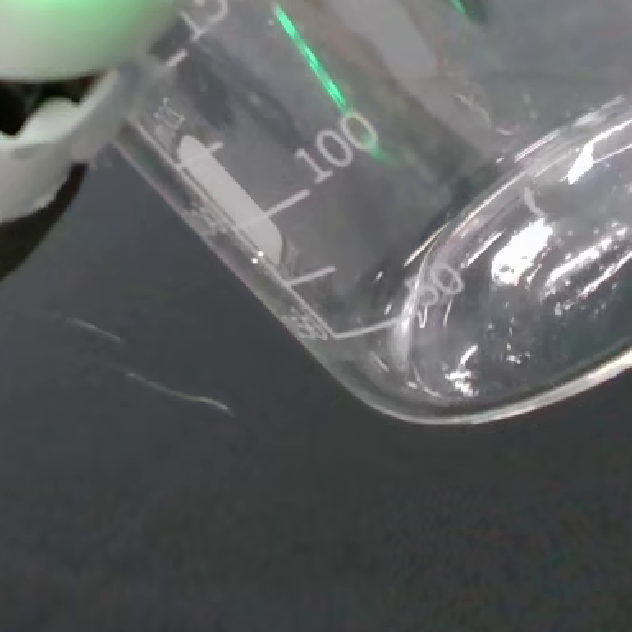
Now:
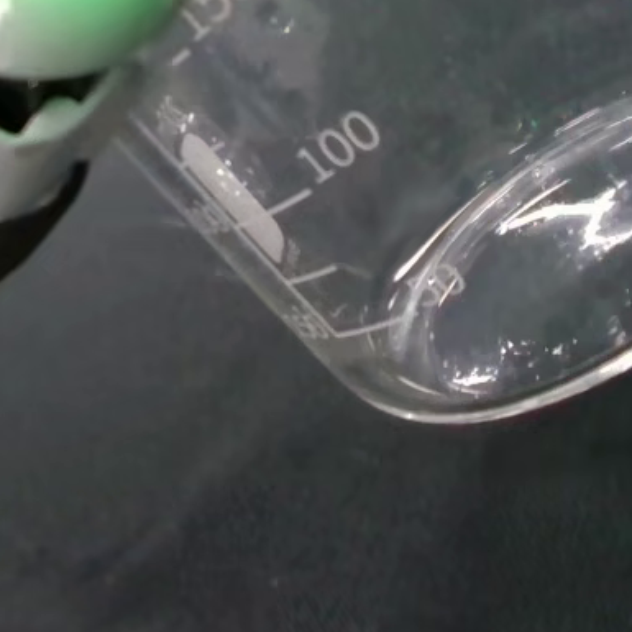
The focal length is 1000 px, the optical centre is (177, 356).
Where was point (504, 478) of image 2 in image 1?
[323, 521]
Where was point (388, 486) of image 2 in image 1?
[264, 520]
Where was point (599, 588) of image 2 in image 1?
[365, 574]
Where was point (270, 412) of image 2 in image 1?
[188, 471]
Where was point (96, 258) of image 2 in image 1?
[24, 333]
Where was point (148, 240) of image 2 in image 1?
[68, 328]
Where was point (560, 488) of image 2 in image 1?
[348, 528]
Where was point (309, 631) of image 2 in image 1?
[230, 589]
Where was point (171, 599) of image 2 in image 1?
[146, 572]
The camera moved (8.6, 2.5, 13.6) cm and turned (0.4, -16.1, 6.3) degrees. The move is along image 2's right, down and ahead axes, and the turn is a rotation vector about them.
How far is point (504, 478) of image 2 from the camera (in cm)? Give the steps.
Match in image 1: (323, 521)
Lens distortion: small
With the camera's turn undone = (323, 521) rotated by (-0.4, 16.1, -6.3) degrees = (651, 508)
Parallax in x = 651 - 504 = 147 px
Pixels from centre = 651 - 177 = 474 px
Depth = (focal length · move right - pixels from centre · move ahead) / parallax = (1000 · 8.6 - 474 · 13.6) / 147 = (8600 - 6446.4) / 147 = 2153.6 / 147 = 14.7 cm
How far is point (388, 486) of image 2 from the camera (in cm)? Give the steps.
Match in image 1: (264, 520)
Lens distortion: small
With the camera's turn undone = (264, 520) rotated by (-0.4, 16.1, -6.3) degrees = (582, 511)
Parallax in x = 582 - 388 = 194 px
Pixels from centre = 582 - 177 = 405 px
Depth = (focal length · move right - pixels from centre · move ahead) / parallax = (1000 · 8.6 - 405 · 13.6) / 194 = (8600 - 5508) / 194 = 3092 / 194 = 15.9 cm
